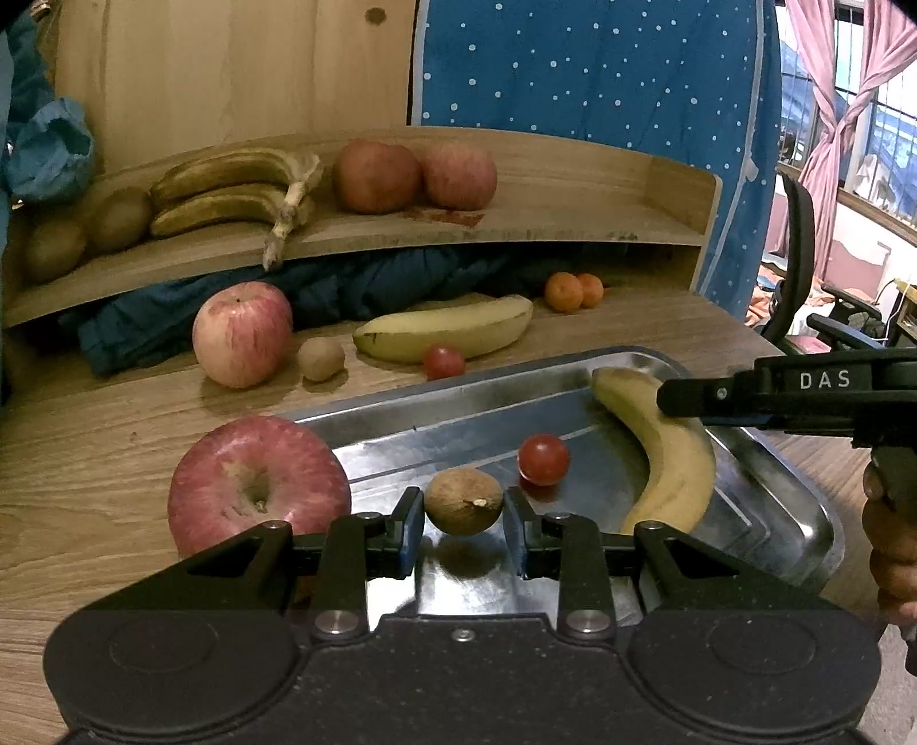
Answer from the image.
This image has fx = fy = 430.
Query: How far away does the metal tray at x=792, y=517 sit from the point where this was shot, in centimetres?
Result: 17.8 centimetres.
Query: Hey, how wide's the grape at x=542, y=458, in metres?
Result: 0.023 metres.
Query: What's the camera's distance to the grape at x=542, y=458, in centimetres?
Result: 18.8 centimetres.
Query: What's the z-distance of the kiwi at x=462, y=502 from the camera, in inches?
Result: 5.7 inches.
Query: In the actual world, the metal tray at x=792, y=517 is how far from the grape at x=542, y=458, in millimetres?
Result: 151 millimetres.
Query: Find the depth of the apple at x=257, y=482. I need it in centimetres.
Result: 12.4 centimetres.
